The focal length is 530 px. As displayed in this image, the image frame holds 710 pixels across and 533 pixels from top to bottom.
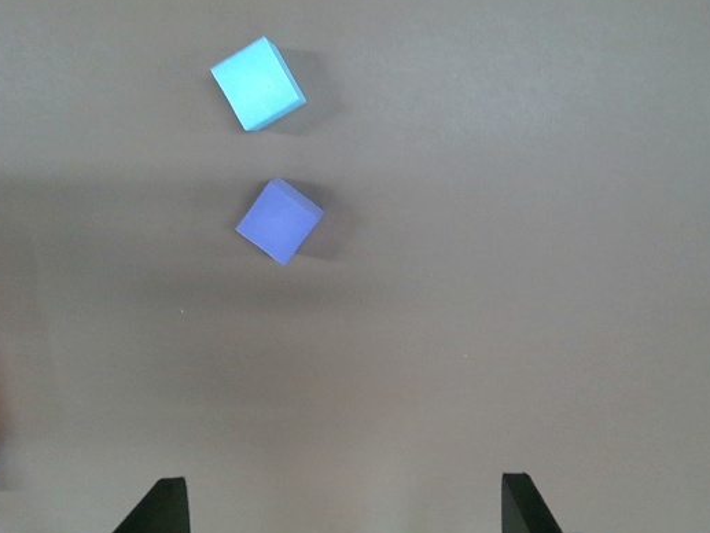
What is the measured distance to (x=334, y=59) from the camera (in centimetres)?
54.1

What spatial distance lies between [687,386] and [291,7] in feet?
2.012

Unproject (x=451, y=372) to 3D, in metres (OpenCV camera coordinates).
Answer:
(0.114, 0.126, 0.620)

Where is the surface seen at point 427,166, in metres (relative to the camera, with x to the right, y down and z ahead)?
(0.077, -0.105, 0.563)

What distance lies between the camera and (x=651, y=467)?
2.097ft

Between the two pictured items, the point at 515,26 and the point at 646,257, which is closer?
the point at 515,26

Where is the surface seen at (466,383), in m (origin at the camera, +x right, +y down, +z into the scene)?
(0.133, 0.140, 0.622)

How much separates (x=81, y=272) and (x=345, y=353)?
311mm

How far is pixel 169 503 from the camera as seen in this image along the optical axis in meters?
0.135

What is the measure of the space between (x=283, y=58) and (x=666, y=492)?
694mm

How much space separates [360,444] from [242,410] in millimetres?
150

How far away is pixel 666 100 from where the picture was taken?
1.750 ft

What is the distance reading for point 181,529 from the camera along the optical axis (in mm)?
145

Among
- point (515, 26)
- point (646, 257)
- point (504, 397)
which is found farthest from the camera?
point (504, 397)

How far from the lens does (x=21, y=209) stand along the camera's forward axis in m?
0.595

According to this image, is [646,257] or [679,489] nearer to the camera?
[646,257]

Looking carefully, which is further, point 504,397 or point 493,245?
point 504,397

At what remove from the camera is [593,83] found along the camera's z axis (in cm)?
53.3

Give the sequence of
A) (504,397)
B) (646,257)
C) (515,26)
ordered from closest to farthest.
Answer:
(515,26)
(646,257)
(504,397)

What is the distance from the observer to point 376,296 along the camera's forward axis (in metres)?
0.601

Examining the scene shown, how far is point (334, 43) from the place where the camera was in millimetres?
538

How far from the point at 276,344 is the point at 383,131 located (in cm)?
26.8

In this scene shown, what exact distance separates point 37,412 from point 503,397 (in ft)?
1.866
